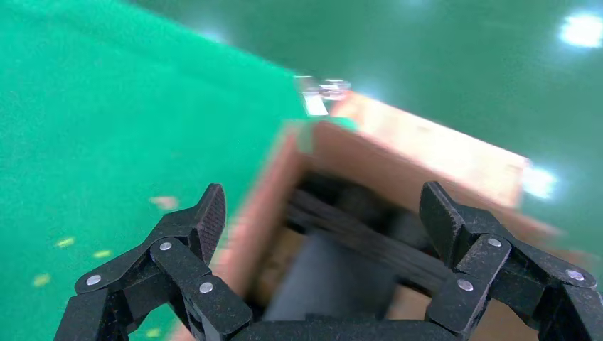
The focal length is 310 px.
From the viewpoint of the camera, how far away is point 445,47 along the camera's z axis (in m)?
0.489

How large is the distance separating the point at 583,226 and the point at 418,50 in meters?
0.358

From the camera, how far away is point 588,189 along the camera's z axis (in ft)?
1.495

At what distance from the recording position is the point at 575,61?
474 millimetres

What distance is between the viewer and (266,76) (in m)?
0.488

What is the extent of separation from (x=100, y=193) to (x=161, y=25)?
28.9cm

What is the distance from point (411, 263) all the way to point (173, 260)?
0.378 meters

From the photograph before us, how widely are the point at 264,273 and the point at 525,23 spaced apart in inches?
22.13

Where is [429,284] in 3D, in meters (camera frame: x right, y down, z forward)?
(0.165, 0.145, 0.405)

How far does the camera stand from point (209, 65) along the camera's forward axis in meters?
0.493

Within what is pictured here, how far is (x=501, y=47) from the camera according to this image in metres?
0.485

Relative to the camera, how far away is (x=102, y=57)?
50.5cm

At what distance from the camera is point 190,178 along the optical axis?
1.560 ft

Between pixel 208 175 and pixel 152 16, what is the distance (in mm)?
283

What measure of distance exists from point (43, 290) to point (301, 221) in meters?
0.405

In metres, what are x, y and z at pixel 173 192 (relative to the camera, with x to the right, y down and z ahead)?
(-0.199, 0.028, 0.475)

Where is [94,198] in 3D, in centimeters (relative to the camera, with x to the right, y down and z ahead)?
(-32.5, 3.8, 47.9)

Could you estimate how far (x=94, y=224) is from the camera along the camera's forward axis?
18.66 inches
